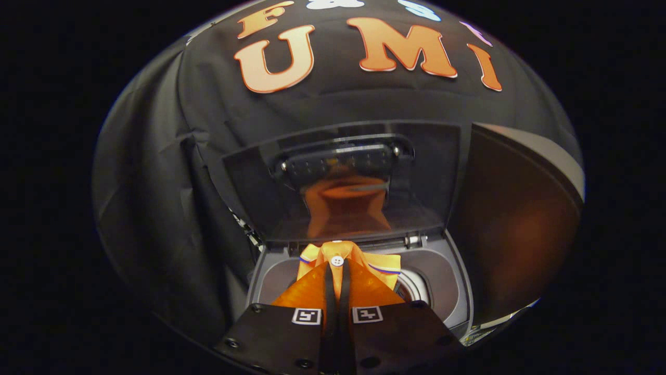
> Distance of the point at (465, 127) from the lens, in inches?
18.3 in
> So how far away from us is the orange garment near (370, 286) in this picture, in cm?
9.4 cm
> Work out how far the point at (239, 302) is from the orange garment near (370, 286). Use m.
0.994 m
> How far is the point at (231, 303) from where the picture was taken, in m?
0.566 m
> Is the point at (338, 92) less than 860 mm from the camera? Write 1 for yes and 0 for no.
1
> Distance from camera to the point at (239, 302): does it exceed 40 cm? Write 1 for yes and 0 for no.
1
